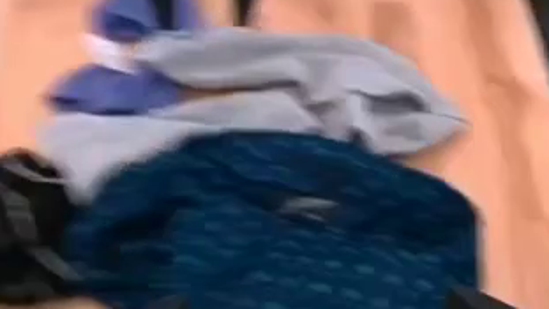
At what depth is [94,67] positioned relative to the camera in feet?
1.510

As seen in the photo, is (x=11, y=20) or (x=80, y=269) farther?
(x=11, y=20)

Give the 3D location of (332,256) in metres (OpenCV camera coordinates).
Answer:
(0.036, 0.064, 0.349)

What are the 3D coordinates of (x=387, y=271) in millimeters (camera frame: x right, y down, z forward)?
(69, 72, 346)

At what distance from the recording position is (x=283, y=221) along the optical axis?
1.186 ft

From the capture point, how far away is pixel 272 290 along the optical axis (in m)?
0.334

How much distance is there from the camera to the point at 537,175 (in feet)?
1.365

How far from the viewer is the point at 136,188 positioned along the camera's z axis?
1.182ft

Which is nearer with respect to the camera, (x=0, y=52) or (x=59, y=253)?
(x=59, y=253)

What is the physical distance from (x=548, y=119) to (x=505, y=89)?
0.041m

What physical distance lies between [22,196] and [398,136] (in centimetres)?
26.5

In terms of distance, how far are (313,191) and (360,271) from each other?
6.0cm

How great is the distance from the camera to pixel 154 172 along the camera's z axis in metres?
0.366

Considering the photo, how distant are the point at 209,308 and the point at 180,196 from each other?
0.240ft

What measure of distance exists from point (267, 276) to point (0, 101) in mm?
265

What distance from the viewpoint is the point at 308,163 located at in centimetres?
37.5

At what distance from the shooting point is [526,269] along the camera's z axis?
0.369 metres

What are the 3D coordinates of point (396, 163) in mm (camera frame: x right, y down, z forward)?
(81, 7, 387)

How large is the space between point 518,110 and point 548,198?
84 mm

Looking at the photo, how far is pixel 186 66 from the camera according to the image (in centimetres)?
45.8

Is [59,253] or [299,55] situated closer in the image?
[59,253]
